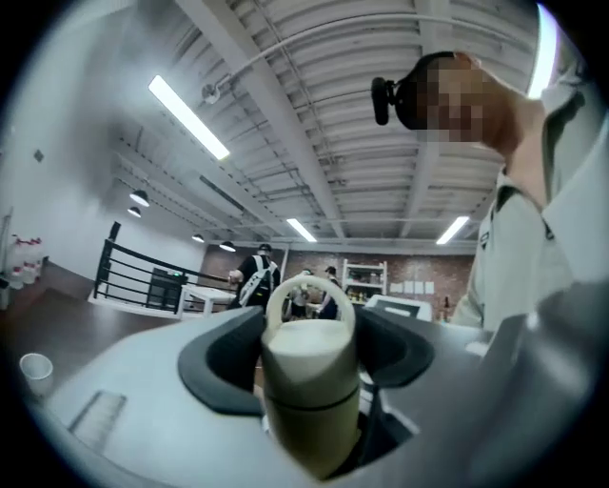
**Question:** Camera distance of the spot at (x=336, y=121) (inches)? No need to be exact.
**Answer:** 54

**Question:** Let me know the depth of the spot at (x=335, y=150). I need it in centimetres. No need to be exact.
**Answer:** 176

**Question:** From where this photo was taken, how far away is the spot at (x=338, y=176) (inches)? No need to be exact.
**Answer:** 87

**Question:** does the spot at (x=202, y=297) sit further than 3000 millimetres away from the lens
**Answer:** No

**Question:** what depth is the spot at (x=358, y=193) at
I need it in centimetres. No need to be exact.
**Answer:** 248

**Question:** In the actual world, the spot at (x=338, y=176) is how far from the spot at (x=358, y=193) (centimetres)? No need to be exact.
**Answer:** 54

